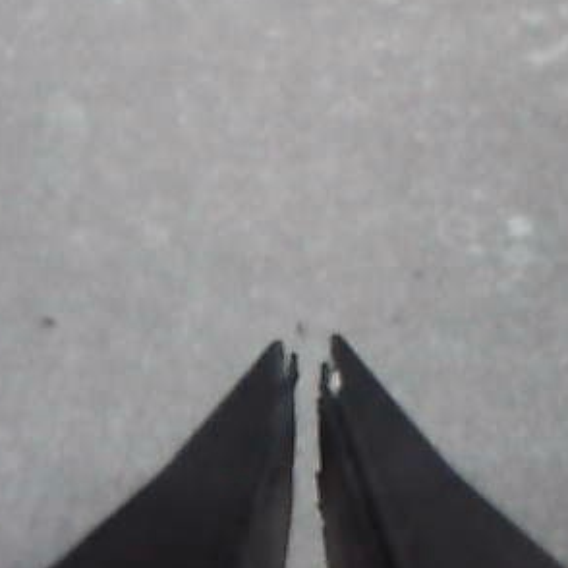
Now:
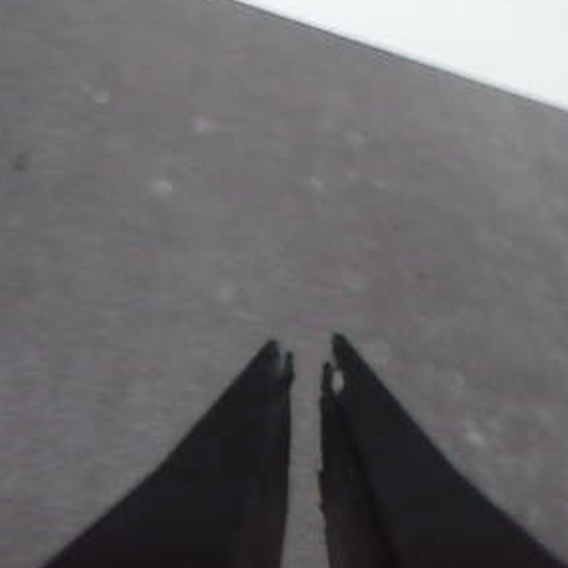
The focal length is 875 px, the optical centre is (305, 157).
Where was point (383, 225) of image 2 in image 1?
out of view
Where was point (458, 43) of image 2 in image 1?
out of view
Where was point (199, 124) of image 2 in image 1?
out of view
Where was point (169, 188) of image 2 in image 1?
out of view
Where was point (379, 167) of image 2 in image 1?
out of view
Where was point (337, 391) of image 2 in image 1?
on the gripper
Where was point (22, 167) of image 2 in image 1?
out of view
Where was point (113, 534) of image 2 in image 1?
on the gripper
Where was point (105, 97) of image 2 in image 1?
out of view
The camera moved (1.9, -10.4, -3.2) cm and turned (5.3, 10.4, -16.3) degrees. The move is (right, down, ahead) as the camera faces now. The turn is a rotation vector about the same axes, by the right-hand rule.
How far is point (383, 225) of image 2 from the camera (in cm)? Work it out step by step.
In image 1: out of view, so can't triangulate
Estimated depth ≈ 55.2 cm
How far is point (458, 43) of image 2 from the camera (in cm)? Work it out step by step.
In image 1: out of view, so can't triangulate
Estimated depth ≈ 75.8 cm
